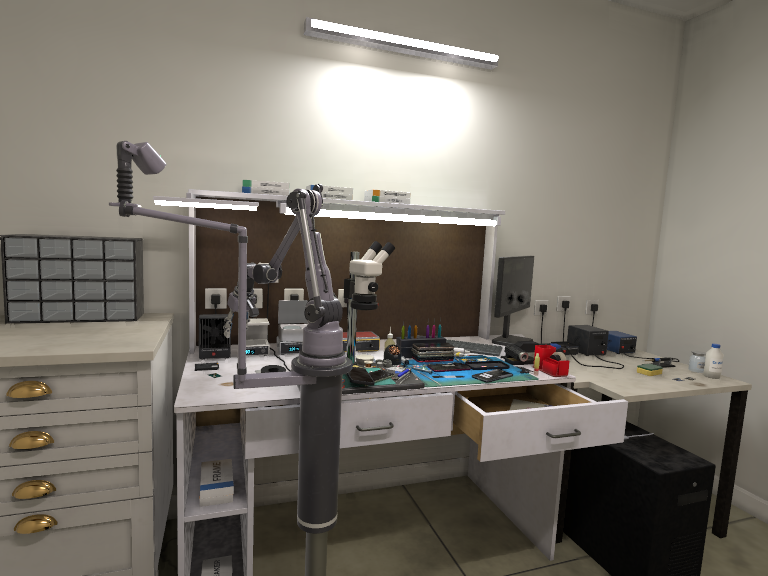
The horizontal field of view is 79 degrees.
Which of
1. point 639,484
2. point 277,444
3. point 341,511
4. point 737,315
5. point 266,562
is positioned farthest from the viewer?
point 737,315

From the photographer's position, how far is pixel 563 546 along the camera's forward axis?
1926 millimetres

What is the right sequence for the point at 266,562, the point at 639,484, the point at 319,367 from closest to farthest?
the point at 319,367
the point at 639,484
the point at 266,562

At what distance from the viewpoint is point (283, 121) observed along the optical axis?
1.934 m

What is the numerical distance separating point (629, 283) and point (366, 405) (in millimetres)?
1960

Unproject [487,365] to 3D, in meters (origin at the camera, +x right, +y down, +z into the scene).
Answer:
(0.407, 0.305, 1.816)

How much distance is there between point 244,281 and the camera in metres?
1.137

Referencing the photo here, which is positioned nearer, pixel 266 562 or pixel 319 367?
pixel 319 367

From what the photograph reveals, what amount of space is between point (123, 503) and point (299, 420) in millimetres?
581

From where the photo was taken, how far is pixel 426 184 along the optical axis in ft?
7.154

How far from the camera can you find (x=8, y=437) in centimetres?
126.5

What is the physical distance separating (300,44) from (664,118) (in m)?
2.042

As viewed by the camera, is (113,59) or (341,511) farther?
(341,511)

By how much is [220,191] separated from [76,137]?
55.2 centimetres

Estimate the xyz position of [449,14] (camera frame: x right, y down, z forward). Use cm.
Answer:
(29.9, -124.9, 210.9)

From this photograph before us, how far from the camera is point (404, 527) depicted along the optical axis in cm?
200.1

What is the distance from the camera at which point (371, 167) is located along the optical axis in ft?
6.835

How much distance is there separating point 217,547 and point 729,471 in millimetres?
2138

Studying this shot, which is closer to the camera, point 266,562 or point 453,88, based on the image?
point 266,562

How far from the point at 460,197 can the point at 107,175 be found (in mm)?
1506

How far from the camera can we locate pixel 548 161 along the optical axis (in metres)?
2.384

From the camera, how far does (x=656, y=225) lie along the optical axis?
2.681 meters

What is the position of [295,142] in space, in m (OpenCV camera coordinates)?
(-0.376, -0.618, 1.961)
